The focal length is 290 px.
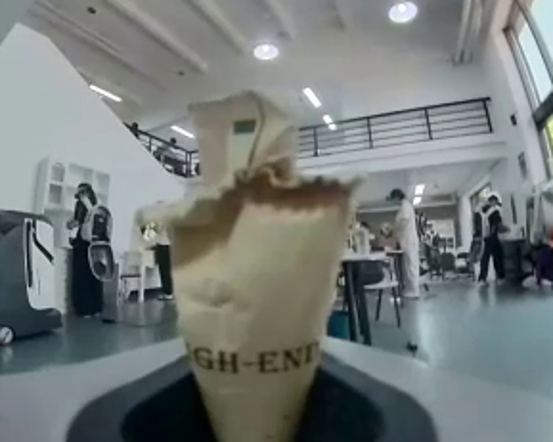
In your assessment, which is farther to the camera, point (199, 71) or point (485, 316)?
point (199, 71)

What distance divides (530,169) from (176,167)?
26.219 feet

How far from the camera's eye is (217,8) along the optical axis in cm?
541.8

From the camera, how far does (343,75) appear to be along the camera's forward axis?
6.353 meters

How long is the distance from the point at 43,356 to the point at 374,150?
20.344 feet

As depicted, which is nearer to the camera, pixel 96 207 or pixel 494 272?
pixel 96 207

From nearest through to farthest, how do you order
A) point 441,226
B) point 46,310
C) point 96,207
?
point 46,310, point 96,207, point 441,226

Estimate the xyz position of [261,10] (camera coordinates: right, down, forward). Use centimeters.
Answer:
(-32.5, -483.7, 561.3)

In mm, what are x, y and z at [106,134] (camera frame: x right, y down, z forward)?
(-2675, -1306, 3970)

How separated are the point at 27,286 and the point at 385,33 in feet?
26.281

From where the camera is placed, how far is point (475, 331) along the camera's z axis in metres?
2.312

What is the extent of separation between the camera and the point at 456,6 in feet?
14.581

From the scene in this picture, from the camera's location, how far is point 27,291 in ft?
6.436

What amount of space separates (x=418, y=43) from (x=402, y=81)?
1.105 m

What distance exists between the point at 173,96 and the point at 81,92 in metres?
4.857

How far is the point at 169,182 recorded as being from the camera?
527.0cm

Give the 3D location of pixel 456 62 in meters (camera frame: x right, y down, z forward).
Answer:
(4.138, -3.492, 5.365)

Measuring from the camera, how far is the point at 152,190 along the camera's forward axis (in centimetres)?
480.6

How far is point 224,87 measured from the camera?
7.464 m

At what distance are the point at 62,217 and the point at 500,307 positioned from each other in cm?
559.7

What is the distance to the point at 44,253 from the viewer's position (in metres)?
2.159

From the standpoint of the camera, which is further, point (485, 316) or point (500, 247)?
point (500, 247)

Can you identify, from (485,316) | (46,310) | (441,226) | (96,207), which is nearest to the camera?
(46,310)
